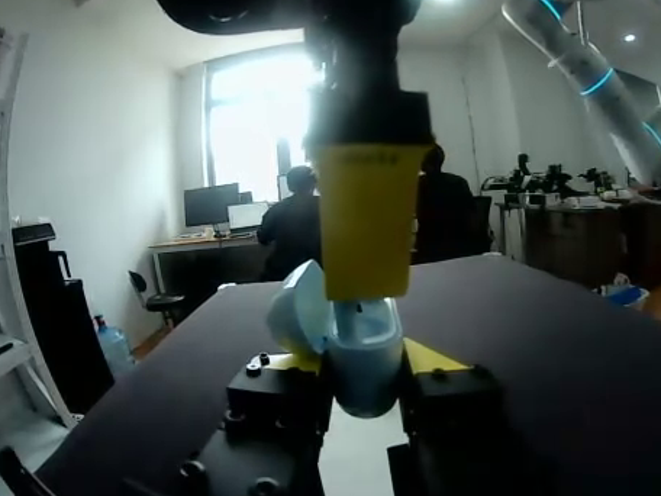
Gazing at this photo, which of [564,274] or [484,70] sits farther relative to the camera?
[484,70]

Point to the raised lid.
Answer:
(296, 311)

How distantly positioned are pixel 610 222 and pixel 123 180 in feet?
10.719

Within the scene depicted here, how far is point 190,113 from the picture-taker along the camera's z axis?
261.7 centimetres

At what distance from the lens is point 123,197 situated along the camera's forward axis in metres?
1.916

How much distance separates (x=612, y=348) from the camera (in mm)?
204

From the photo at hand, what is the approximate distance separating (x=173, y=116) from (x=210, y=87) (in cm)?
48.0

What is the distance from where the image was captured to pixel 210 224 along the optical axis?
8.216ft

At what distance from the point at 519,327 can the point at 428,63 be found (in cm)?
300.4

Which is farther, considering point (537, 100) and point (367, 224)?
point (537, 100)

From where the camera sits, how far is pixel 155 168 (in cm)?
229.8

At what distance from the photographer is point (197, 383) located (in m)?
0.301

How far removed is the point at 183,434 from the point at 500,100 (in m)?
3.143

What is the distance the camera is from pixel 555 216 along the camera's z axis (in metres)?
1.509

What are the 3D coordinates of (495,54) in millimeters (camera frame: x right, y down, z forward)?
(1538, -1850, 2172)

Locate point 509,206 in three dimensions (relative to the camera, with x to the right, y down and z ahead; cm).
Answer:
(137.3, -30.4, 204.8)

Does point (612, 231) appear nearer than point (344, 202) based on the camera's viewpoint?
No

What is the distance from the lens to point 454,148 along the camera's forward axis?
8.691ft
